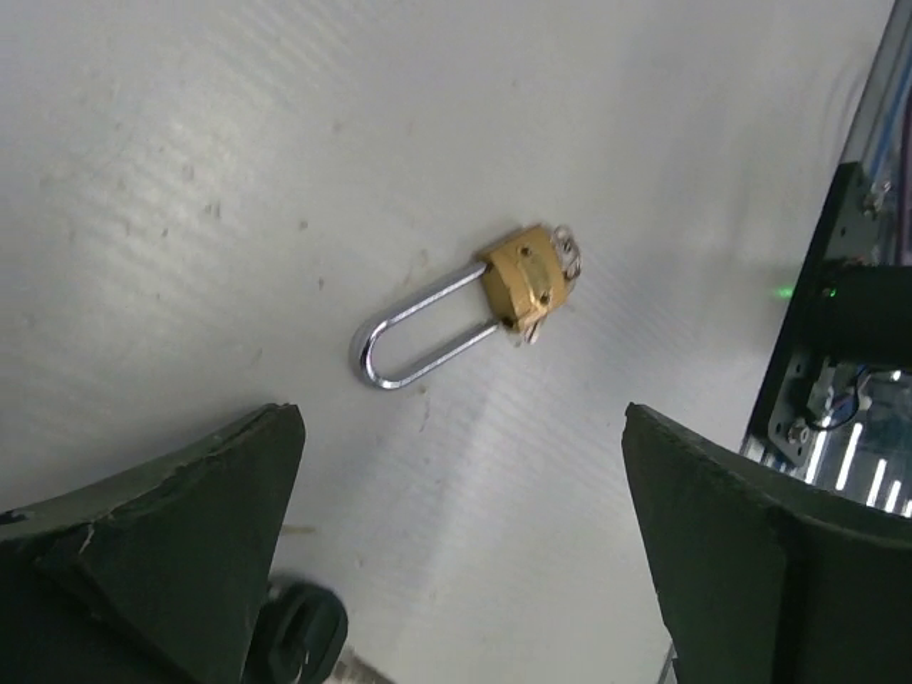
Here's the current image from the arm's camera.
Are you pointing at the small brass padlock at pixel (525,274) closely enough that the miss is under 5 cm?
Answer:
yep
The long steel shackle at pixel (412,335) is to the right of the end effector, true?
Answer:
nope
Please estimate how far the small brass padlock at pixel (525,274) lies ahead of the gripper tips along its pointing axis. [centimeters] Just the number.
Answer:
5.6
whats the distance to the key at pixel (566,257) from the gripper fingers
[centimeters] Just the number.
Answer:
8.5
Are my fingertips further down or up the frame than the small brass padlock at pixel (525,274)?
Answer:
down
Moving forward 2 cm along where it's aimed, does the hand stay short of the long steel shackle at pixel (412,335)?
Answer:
yep
